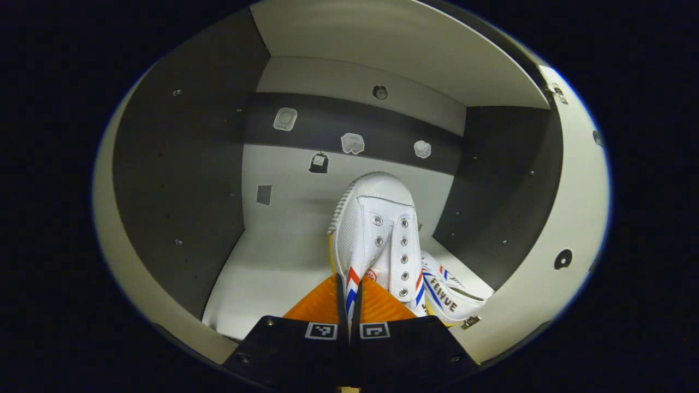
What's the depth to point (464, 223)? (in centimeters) About 35.7 cm from the camera.
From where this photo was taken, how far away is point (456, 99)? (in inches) It's about 11.6 in away.
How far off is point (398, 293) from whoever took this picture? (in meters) Its depth is about 0.127 m.
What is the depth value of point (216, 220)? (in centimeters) It's about 20.4 cm away.
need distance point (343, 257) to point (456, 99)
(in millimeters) Close to 450 mm.
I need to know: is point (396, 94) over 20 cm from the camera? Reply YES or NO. YES
